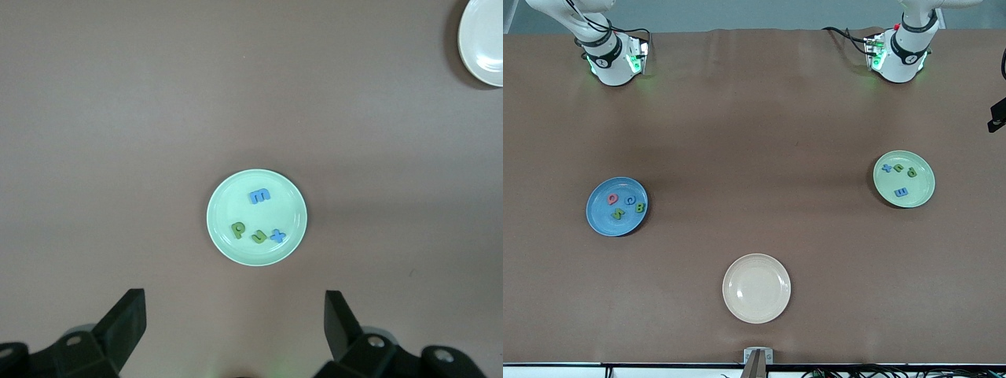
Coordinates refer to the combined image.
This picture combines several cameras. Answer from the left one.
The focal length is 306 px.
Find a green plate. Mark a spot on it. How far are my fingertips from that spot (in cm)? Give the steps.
Where the fingertips would meet: pixel (234, 307), depth ≈ 16.4 cm
Green plate: pixel (228, 206), depth ≈ 62.4 cm
Forward = object depth - fingertip depth = 62.4 - 16.4 = 46.0 cm
Right of the fingertips ≈ -4.2 cm
Down from the fingertips ≈ -3.5 cm
Straight-line distance = √(forward² + right² + down²) = √(46.0² + (-4.2)² + (-3.5)²) = 46.3 cm
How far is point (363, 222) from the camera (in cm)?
63.9
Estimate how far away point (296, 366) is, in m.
0.698
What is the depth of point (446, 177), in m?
0.625
